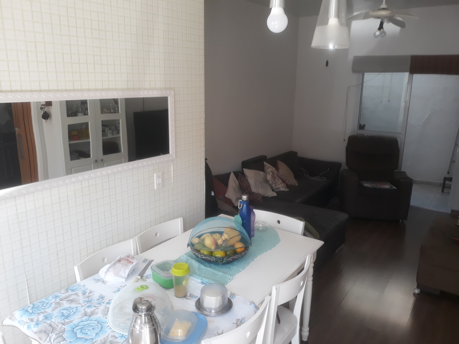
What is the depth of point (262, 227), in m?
2.57
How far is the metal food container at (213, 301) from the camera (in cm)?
167.9
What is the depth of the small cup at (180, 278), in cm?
178.1
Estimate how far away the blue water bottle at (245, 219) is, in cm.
242.6
